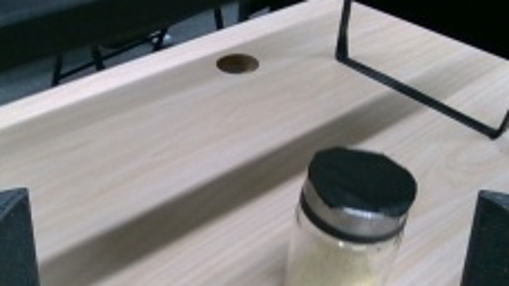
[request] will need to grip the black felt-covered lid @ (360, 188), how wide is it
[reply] About 0.050 m.
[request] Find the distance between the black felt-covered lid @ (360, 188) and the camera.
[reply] 0.241 m, roughly.
